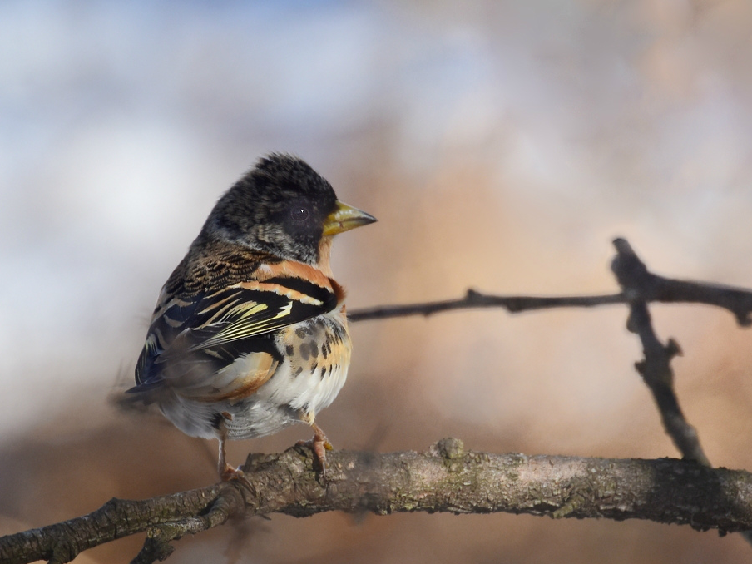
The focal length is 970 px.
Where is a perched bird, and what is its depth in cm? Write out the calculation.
Location: (252, 313)
Opposite edges: (219, 472), (306, 163)
Size in pixels = √((306 - 219)² + (472 - 163)²) = 321 px
Real size ≈ 9.5 cm
Depth = focal length × real size / size in pixels = 970 × 9.5 / 321 = 28.7 cm
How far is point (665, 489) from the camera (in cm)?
25.9
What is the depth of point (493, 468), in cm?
26.3
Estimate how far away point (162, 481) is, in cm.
36.8
